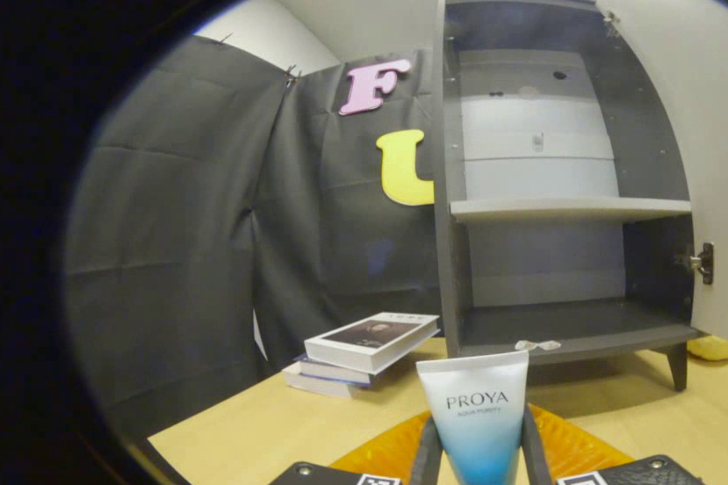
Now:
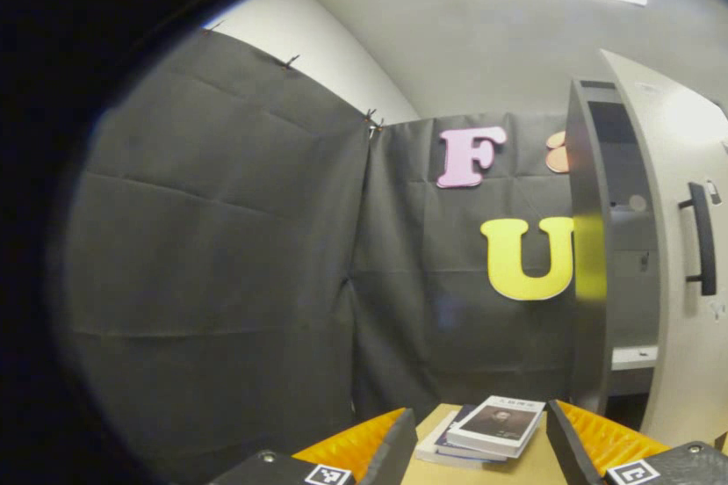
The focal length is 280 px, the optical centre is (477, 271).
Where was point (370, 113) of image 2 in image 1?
[290, 69]
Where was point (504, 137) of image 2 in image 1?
[409, 66]
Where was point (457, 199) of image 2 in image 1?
[356, 122]
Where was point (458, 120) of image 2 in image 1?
[368, 60]
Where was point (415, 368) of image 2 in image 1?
[317, 296]
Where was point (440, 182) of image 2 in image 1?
[342, 110]
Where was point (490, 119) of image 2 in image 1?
[398, 56]
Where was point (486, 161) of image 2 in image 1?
[387, 87]
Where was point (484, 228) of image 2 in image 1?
[379, 141]
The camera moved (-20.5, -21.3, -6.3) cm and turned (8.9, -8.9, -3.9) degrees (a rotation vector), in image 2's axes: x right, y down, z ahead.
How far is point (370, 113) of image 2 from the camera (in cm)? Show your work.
In image 1: (290, 69)
Lens distortion: too large to triangulate
Depth by eye ≈ 124.3 cm
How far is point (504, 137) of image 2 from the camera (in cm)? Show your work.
In image 1: (409, 66)
Lens distortion: too large to triangulate
Depth by eye ≈ 112.5 cm
